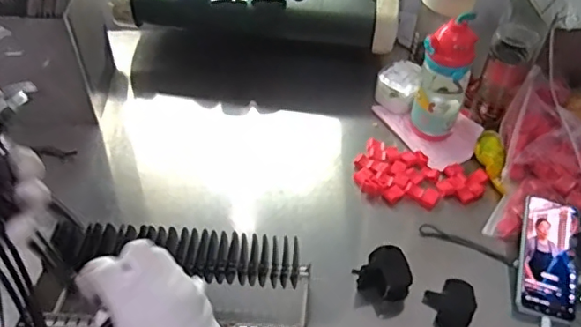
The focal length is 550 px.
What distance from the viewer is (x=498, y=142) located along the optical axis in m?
0.831

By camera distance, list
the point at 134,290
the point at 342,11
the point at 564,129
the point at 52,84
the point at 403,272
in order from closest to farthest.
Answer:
the point at 134,290
the point at 403,272
the point at 564,129
the point at 342,11
the point at 52,84

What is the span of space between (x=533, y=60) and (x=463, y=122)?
0.532 ft

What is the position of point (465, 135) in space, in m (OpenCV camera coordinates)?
(0.295, -0.047, 0.901)

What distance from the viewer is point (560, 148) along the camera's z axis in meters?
0.783

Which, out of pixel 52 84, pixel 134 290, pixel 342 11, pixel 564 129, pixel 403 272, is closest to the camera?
pixel 134 290

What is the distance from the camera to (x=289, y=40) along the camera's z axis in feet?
3.112

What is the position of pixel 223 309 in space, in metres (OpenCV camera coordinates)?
(-0.086, 0.191, 0.744)

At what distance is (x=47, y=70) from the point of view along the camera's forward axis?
103.0 cm

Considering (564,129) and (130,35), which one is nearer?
(564,129)

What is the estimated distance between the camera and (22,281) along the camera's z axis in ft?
1.215

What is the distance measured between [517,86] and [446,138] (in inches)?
5.97

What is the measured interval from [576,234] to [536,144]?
0.147 m

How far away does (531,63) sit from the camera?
31.00 inches

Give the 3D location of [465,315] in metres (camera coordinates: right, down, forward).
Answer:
(0.220, 0.190, 0.684)

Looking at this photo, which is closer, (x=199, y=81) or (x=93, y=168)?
(x=93, y=168)

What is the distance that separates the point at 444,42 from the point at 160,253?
51.3cm

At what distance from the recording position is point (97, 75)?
3.090ft

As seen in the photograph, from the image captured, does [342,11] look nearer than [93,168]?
No

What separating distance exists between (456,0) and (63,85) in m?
0.726

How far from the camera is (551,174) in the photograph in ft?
2.478

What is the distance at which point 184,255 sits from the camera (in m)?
0.645

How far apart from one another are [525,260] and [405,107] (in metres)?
0.335
